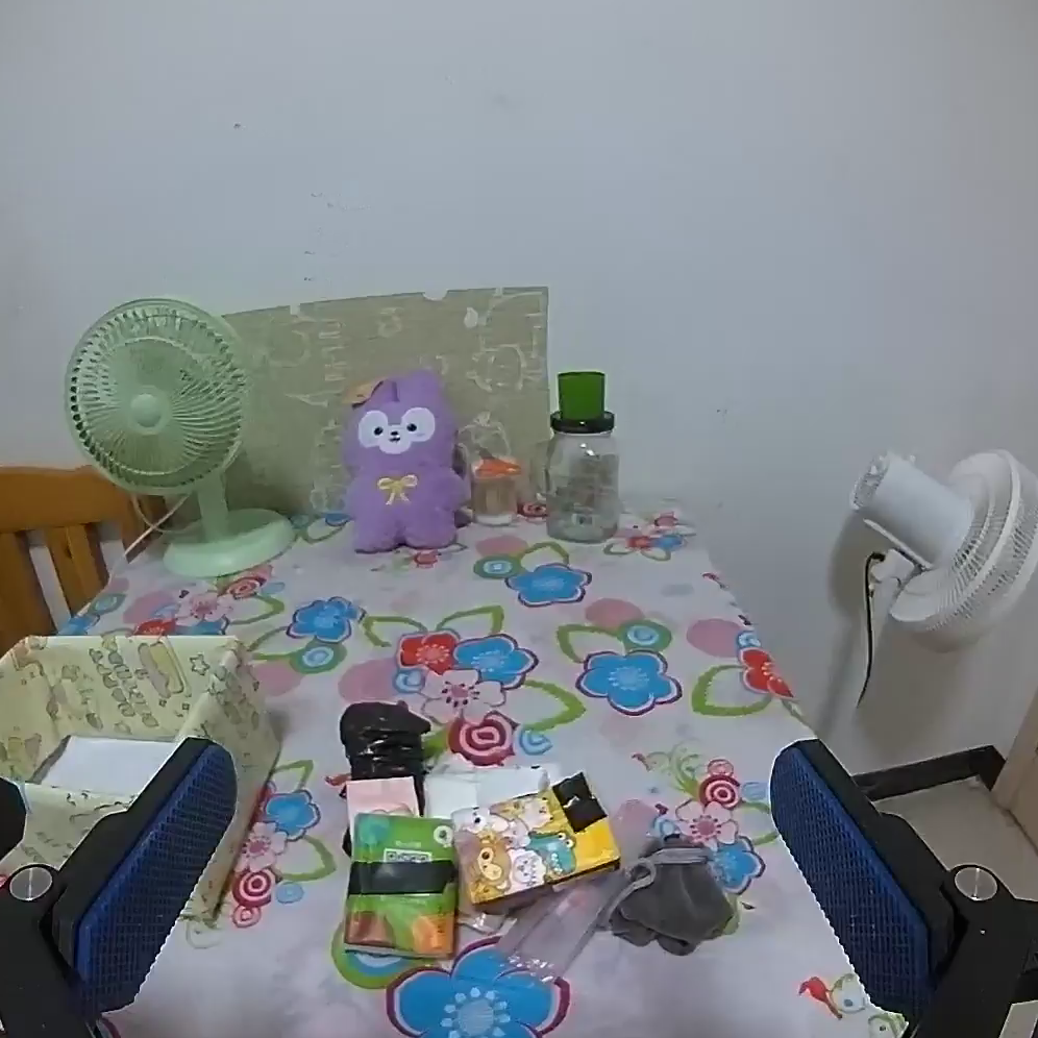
farther from viewpoint the purple plush toy at (406, 489) vs the green desk fan at (157, 385)	the purple plush toy
estimated depth of the grey cloth at (673, 903)	10.6 in
